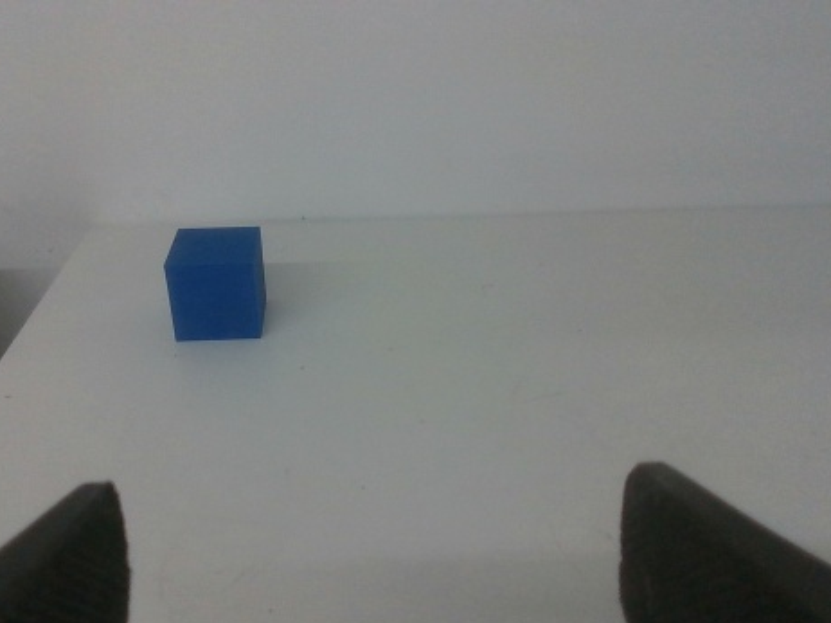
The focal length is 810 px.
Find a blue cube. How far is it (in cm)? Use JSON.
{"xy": [216, 281], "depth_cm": 47.0}
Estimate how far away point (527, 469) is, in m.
0.38
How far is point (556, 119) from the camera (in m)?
0.61
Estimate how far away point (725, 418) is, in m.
0.41
